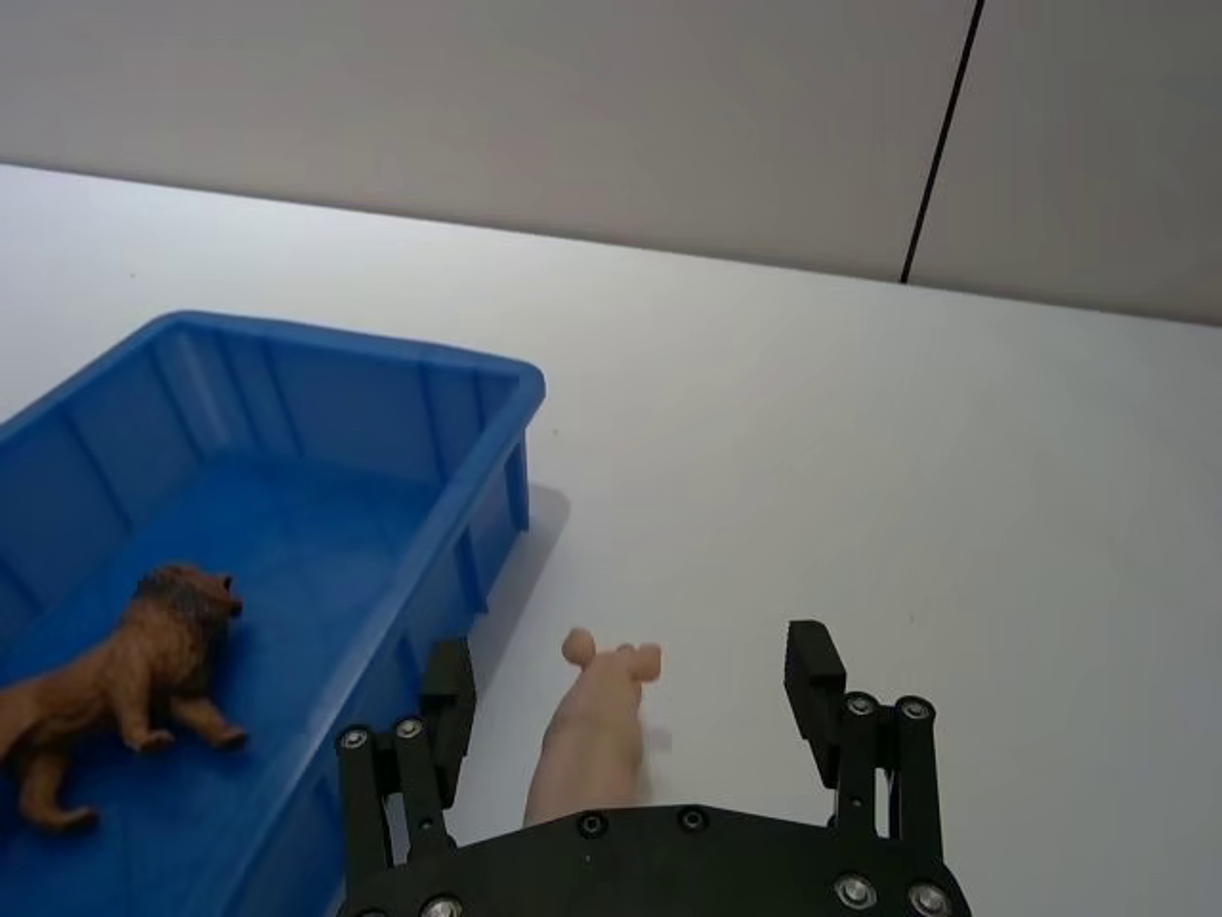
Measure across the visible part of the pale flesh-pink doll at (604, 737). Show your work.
Physical size ≈ 2.7 cm
Opposite edges: (549, 726), (644, 745)
Size in the image = √((644 - 549)² + (745 - 726)²) = 97 px
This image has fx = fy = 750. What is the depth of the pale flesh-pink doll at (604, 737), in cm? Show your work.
Depth = focal length · physical size / size in the image = 750 · 2.7 / 97 = 20.9 cm
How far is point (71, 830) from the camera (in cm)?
22.0
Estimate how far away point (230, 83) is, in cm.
54.3
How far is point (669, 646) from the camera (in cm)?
28.4
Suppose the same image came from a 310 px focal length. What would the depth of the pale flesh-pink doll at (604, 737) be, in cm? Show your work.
Depth = focal length · physical size / size in the image = 310 · 2.7 / 97 = 8.6 cm
